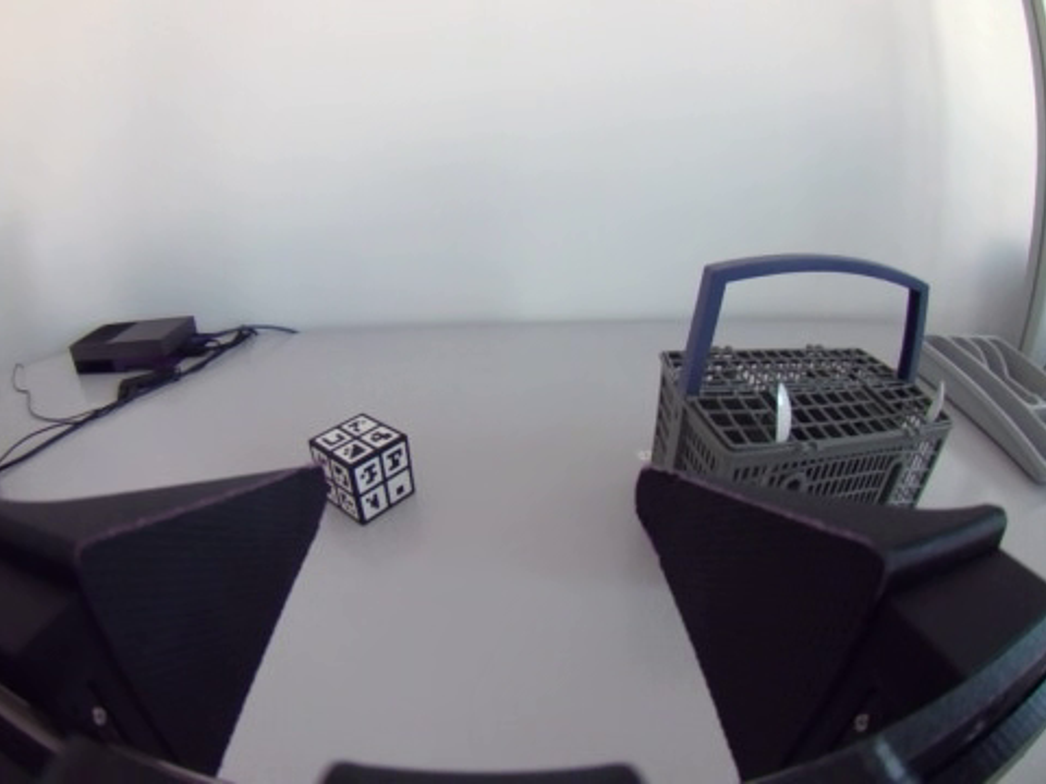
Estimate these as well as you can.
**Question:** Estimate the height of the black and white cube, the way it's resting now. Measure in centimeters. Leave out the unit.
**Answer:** 6.2

